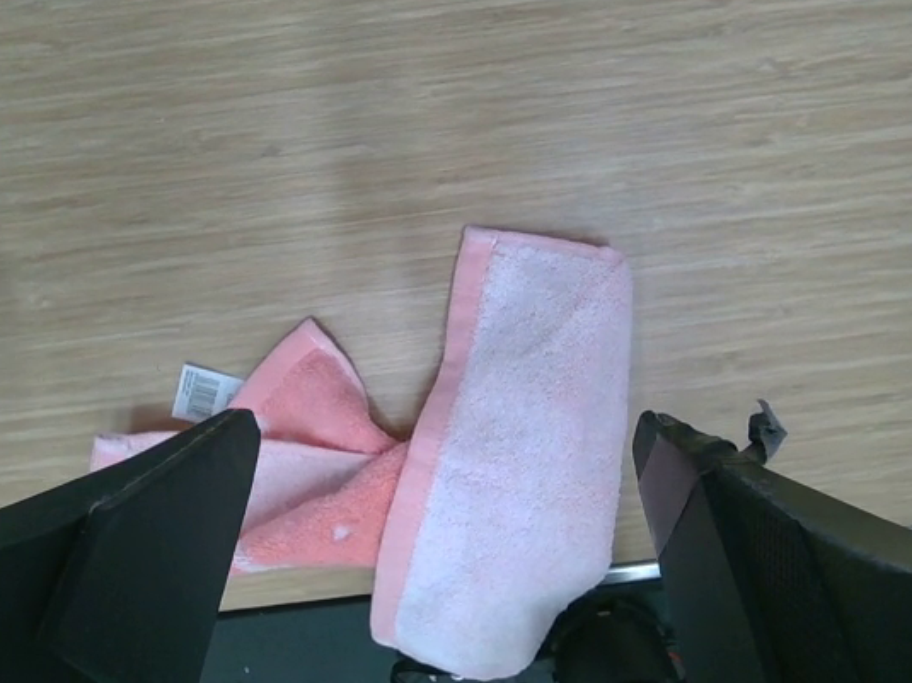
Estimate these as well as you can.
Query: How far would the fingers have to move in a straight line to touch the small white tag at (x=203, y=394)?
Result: 23.1 cm.
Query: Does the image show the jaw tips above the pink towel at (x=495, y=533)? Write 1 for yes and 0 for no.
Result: 1.
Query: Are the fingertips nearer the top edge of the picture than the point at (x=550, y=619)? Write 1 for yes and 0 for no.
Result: 1.
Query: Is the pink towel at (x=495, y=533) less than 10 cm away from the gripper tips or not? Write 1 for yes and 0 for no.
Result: 0
